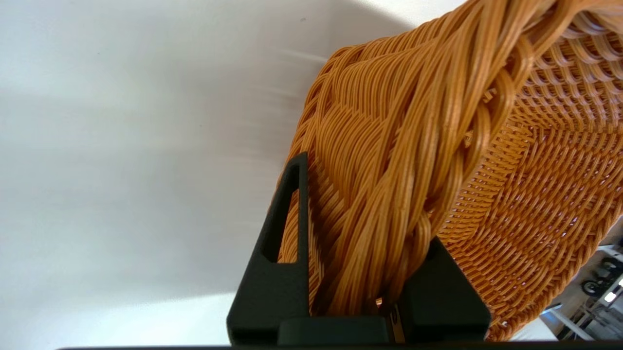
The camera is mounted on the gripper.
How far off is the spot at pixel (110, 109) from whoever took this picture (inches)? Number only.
5.6

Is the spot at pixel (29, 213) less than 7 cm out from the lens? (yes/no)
No.

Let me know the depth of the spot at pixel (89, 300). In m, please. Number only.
0.188

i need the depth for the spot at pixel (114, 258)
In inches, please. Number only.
7.1

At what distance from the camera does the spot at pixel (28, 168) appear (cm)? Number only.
14.0

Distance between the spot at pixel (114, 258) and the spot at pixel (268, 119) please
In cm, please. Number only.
12.1

